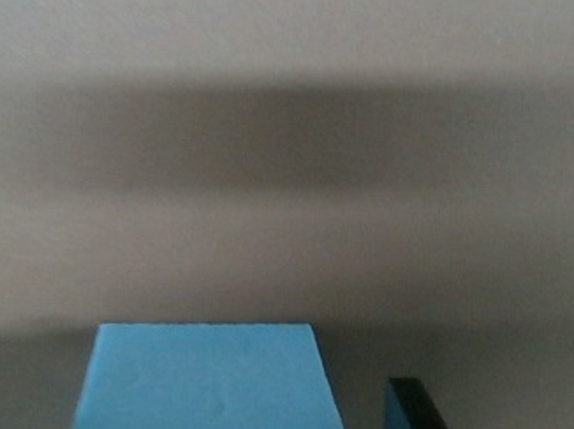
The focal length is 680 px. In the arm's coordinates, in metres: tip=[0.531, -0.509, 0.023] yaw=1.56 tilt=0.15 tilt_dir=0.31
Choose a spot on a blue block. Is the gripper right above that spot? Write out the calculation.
Blue block: pixel (205, 428)
Going straight down, the gripper lands at: (186, 390)
Offset right in the image ≈ 0.004 m
Offset up in the image ≈ 0.005 m (measured in the arm's xy plane; from this camera angle, the point appears below the landing spot)
Image right, in the arm's axes = (cos(yaw), sin(yaw)) = (cos(1.56), sin(1.56)) = (0.011, 1.000)
Image up, in the arm's axes = (-sin(yaw), cos(yaw)) = (-1.000, 0.011)
Move = offset right · image right + offset up · image up = 0.004 · (0.011, 1.000) + 0.005 · (-1.000, 0.011) = (-0.005, 0.004) m
Goal = tip + move = (0.531, -0.509) + (-0.005, 0.004) = (0.526, -0.505) m
Distance to move = √((-0.005)² + 0.004²) = 0.006 m
Lined up (within 0.02 m)? 0.006 < 0.02, so yes
